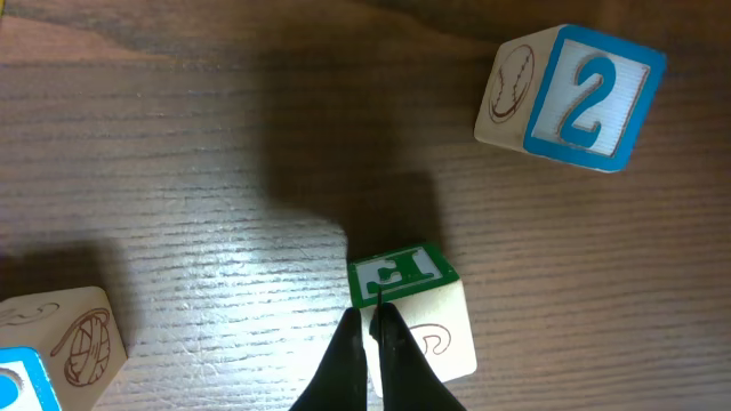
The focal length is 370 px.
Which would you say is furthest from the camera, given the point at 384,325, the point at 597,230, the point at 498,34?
the point at 597,230

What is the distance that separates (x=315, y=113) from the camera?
11.0 cm

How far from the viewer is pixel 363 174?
116mm

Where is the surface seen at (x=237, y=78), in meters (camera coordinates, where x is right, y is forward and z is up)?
(-0.035, 0.105, 0.036)

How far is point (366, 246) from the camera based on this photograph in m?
0.122

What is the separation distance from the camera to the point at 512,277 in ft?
0.433

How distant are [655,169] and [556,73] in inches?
2.89

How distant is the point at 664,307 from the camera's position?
0.144 metres

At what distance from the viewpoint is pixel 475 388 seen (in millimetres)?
143

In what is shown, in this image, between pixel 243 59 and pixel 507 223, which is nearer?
pixel 243 59

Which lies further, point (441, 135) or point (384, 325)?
point (441, 135)

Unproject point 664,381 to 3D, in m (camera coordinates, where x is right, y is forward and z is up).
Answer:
(0.127, 0.154, -0.075)

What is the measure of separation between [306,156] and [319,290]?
0.148 ft

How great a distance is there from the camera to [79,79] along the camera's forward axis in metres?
0.100

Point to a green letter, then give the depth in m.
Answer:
(403, 275), 0.108 m

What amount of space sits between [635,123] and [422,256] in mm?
66

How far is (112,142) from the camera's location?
105 millimetres

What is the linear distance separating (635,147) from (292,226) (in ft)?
0.387
